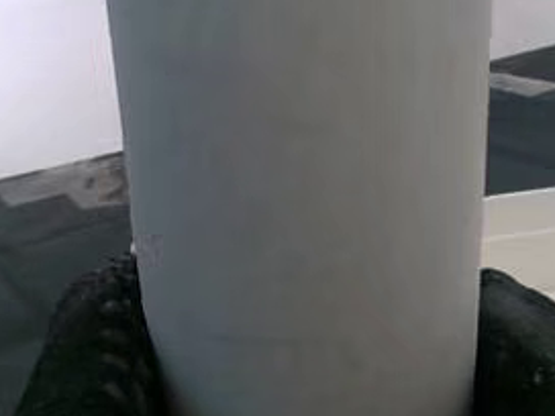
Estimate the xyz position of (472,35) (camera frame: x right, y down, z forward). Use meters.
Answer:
(0.016, -0.014, 0.068)

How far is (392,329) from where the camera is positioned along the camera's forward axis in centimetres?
6.9

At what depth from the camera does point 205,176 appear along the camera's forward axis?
0.218 ft

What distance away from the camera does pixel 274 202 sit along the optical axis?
6.5 centimetres

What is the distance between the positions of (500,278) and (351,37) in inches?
1.55

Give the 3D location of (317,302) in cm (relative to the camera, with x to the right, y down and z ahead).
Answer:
(0.3, 0.8, 6.7)

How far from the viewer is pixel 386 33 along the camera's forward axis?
63 mm

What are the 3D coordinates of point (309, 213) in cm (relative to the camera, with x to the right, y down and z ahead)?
(0.2, 0.1, 6.5)

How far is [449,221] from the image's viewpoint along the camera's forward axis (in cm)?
7.0

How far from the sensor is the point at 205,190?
0.07 m

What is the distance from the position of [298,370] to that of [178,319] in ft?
0.04

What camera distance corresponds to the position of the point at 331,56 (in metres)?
0.06

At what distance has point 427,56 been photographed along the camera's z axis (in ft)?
0.21

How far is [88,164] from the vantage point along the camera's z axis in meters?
0.71

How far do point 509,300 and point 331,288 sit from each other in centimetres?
2.7
